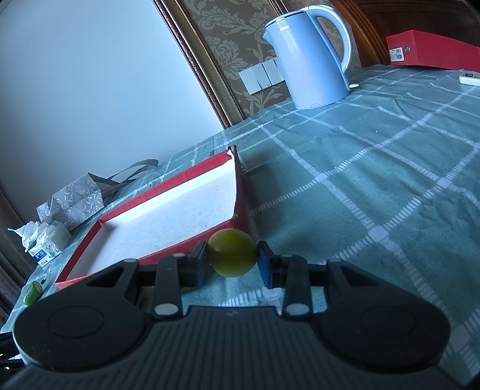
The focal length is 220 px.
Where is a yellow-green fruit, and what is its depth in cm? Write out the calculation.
Position in the image: (232, 251)
Opposite edges: (232, 228), (232, 276)
Size in the image = 276 - 228 = 48 px
Physical size ≈ 2.9 cm
Distance from the camera = focal length * physical size / size in the image = 220 * 2.9 / 48 = 13.3 cm
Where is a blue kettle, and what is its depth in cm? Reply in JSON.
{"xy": [312, 69], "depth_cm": 42.0}
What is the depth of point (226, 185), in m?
0.323
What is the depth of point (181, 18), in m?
0.572
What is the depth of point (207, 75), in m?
0.668
